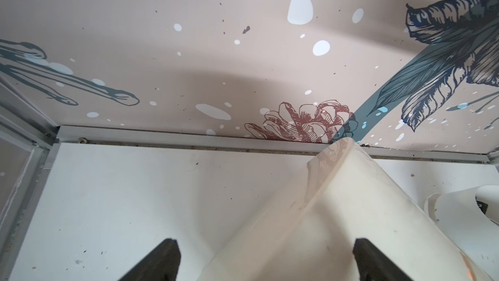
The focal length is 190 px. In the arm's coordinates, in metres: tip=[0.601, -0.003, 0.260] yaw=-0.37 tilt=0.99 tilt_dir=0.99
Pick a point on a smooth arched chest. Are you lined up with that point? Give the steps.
Smooth arched chest: pixel (337, 207)
Going straight down, the gripper lands at: (220, 247)
Error right in the image ≈ 0.039 m
Error up in the image ≈ 0.017 m
Image right, in the arm's axes = (cos(yaw), sin(yaw)) = (cos(-0.37), sin(-0.37)) = (0.932, -0.362)
Image up, in the arm's axes = (-sin(yaw), cos(yaw)) = (0.362, 0.932)
Move = error right * image right + error up * image up = 0.039 * (0.932, -0.362) + 0.017 * (0.362, 0.932) = (0.043, 0.002) m
Goal = tip + move = (0.601, -0.003) + (0.043, 0.002) = (0.644, -0.001) m
Distance to move = sqrt(0.043^2 + 0.002^2) = 0.043 m
Lined up (within 0.02 m)? 0.043 >= 0.02, so no
